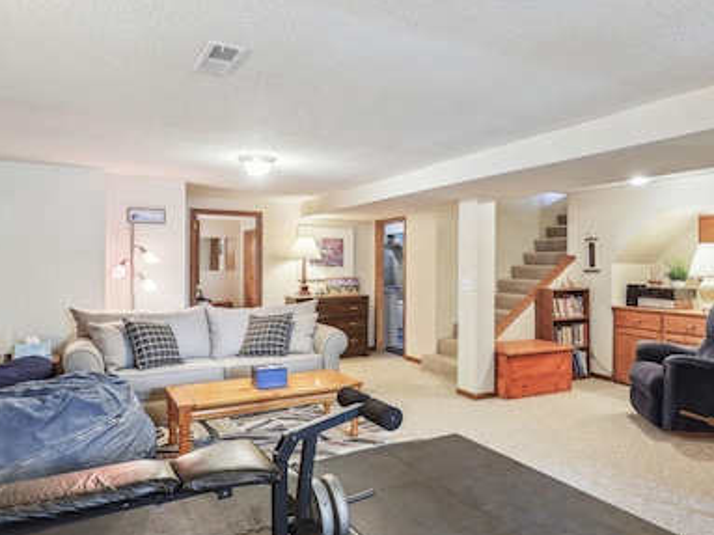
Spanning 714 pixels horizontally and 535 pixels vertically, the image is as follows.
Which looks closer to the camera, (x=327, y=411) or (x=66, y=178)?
(x=327, y=411)

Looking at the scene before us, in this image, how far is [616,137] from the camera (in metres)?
3.06

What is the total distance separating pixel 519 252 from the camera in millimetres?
7064

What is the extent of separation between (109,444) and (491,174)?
3.01 metres

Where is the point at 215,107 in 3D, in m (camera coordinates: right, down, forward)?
(-0.77, -0.89, 3.29)

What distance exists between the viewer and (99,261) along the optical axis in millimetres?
5762

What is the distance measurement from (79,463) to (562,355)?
163 inches

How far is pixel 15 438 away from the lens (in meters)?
3.17

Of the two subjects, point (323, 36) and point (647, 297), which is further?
point (647, 297)

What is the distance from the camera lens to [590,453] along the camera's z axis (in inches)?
146

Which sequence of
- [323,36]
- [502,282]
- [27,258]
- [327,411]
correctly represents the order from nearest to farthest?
[323,36]
[327,411]
[27,258]
[502,282]

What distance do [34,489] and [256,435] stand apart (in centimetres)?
241

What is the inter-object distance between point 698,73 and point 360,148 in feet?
7.84

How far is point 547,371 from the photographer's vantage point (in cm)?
542

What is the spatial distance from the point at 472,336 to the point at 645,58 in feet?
11.5

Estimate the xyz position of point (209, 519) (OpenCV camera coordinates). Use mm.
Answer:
(-731, 1286, 3058)

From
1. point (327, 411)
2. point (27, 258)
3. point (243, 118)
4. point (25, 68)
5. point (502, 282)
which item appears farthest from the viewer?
point (502, 282)

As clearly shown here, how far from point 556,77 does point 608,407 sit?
3424 millimetres

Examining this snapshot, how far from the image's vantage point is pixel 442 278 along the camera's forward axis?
22.8ft

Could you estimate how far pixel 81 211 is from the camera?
5670 mm

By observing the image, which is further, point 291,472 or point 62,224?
point 62,224

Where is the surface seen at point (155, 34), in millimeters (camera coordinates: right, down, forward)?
(-748, -887, 2274)

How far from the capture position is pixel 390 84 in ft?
9.02
